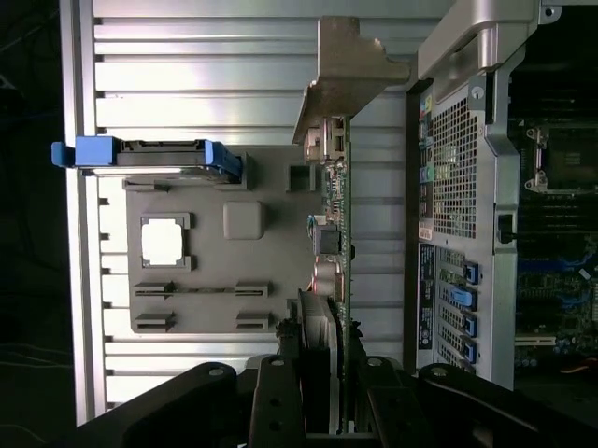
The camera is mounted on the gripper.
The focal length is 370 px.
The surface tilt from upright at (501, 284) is 89 degrees.
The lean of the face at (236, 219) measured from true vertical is 89 degrees.
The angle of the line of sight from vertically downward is 3 degrees.
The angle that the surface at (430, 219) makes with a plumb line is 2 degrees.
